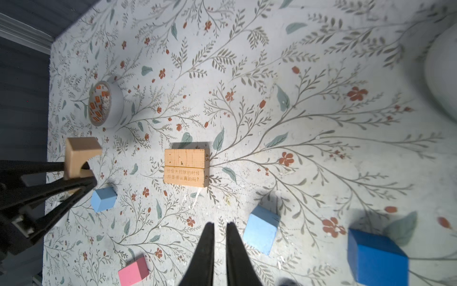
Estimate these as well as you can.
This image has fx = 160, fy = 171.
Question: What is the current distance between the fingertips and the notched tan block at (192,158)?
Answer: ~14.1 cm

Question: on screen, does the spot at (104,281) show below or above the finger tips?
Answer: Below

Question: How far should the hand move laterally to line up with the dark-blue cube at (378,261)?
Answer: Right: 12.3 cm

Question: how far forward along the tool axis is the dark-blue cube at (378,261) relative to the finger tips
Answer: ~0.8 cm

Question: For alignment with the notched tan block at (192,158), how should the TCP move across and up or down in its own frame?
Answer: Left: 3.7 cm; down: 3.7 cm

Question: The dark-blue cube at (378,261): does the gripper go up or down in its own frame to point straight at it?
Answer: Down

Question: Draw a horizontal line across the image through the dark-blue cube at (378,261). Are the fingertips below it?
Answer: No

